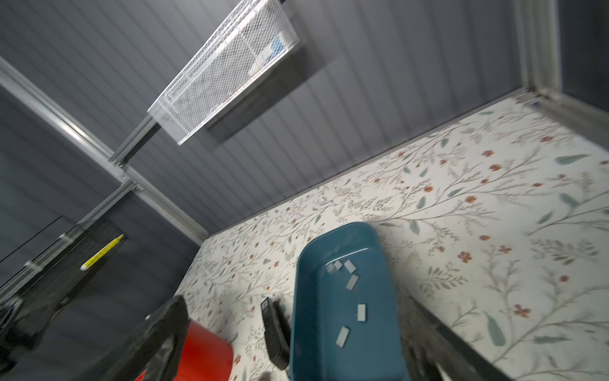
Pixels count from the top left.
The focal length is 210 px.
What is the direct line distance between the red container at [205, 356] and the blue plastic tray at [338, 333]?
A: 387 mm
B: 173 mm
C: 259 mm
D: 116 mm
C
